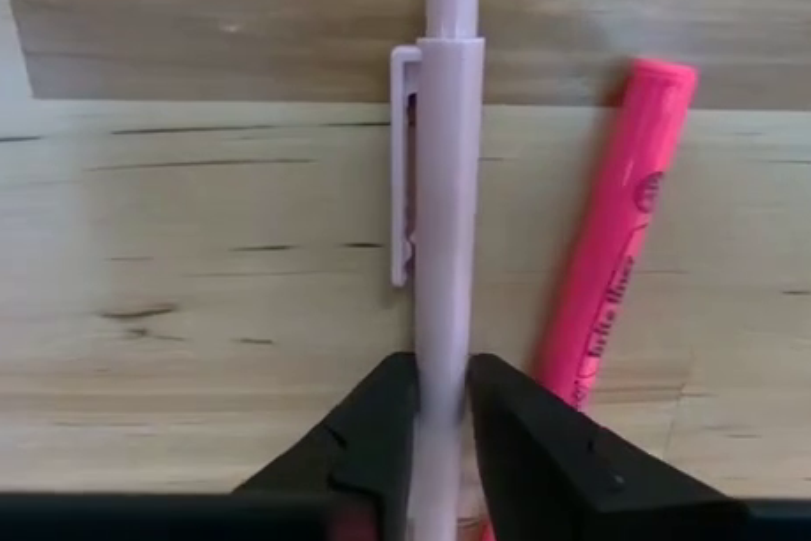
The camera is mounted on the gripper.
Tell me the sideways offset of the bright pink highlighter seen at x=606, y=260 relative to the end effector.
Just about 2.5 centimeters right.
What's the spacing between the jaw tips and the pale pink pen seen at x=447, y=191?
3.9 centimeters, roughly.
